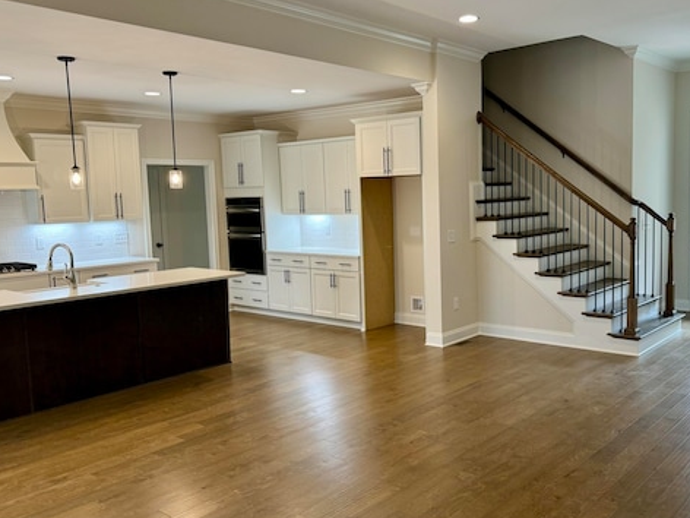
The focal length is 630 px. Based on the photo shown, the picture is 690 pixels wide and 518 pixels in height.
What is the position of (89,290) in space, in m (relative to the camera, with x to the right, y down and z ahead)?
(-2.04, 0.25, 5.27)

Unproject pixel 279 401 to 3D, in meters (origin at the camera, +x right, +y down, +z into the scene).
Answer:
(-0.49, 1.09, 4.89)

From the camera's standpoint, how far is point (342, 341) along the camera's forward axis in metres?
6.83

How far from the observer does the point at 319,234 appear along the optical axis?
8517 millimetres

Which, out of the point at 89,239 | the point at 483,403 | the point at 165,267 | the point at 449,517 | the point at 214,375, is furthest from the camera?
the point at 165,267

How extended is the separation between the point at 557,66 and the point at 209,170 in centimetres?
474

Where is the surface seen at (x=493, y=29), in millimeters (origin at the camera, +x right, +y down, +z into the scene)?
(1337, -2060, 5598)

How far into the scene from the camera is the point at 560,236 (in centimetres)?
705

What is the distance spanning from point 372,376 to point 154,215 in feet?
16.3

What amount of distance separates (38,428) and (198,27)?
9.75 feet

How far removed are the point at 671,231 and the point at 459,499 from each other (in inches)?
184

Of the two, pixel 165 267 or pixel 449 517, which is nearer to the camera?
pixel 449 517

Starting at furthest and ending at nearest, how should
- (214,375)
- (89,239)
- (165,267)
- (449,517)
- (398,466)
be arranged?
1. (165,267)
2. (89,239)
3. (214,375)
4. (398,466)
5. (449,517)

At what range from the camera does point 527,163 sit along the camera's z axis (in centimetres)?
719

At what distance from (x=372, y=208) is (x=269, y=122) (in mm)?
2438

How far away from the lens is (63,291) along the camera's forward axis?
523 cm

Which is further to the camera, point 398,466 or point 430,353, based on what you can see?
point 430,353

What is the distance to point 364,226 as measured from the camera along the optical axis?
7.27 m

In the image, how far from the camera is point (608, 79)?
259 inches

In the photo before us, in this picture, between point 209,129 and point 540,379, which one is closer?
point 540,379

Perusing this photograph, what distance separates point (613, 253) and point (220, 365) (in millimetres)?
4281

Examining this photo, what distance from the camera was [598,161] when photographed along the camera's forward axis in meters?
6.72

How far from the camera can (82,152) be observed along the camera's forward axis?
733 centimetres
